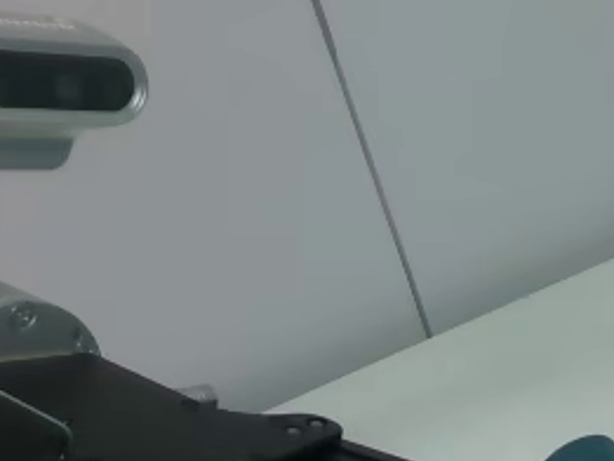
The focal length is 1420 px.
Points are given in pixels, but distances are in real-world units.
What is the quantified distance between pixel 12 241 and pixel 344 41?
230 millimetres

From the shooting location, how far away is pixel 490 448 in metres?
0.700

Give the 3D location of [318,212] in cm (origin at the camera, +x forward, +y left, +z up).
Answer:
(90.2, -0.7, 1.1)

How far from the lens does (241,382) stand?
0.909 m

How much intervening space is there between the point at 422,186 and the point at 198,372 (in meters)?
0.184

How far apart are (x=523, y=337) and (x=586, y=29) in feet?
0.718

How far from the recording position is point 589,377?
2.421ft

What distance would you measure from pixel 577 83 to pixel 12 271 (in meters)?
0.373

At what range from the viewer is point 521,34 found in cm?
91.1

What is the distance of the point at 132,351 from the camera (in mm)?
889

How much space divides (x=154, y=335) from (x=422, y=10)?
0.260 m

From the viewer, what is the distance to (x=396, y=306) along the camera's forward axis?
0.926m

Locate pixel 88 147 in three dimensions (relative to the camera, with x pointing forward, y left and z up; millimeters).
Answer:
(858, 126, 48)

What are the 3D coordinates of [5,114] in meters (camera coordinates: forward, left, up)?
(0.411, 0.082, 0.031)

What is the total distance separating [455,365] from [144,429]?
473 mm

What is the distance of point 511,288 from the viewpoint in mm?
941

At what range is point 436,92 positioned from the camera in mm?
907

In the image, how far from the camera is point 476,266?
93.4 centimetres
